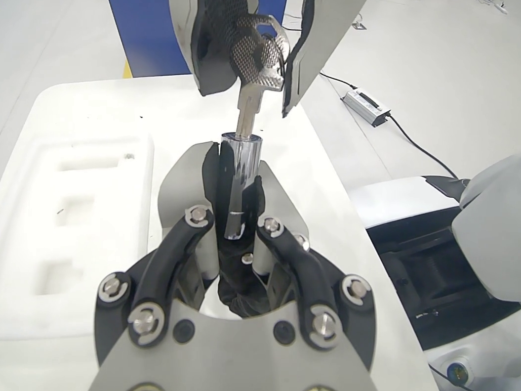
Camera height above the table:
353 mm
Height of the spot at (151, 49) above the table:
36 mm
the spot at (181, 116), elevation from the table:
0 mm
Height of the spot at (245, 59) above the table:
301 mm
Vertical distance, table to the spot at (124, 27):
90 mm
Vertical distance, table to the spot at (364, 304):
278 mm
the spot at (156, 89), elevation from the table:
0 mm
